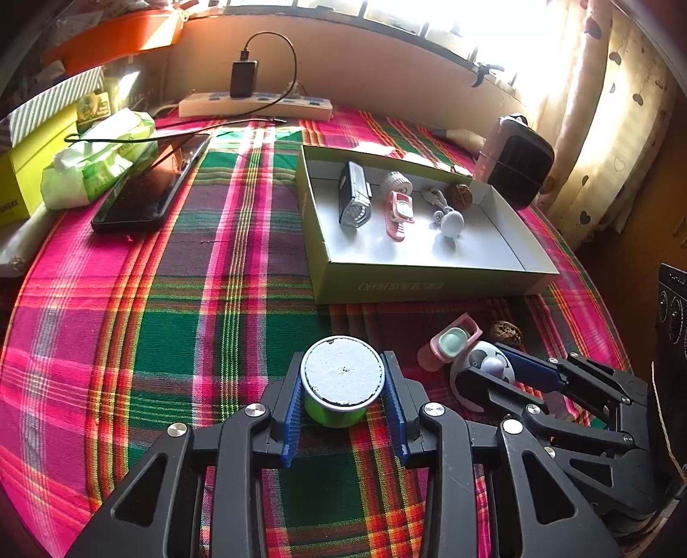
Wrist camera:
From the viewpoint of this photo, the point at column 565, row 280 is 276mm away.
The distance between the lens and the point at column 263, row 298 is 148mm.
Along the camera's viewing axis, the point at column 363, row 490 is 99mm out.
Between the point at column 498, row 272 and the point at column 424, row 168, the one closer to the camera is the point at column 498, row 272.
The range from the camera to the point at column 309, row 152 is 211mm.
The camera sees the point at column 177, row 355 at a depth of 115mm.
The direct distance between the point at column 565, row 280 and the point at column 263, row 298 works out to 382mm.
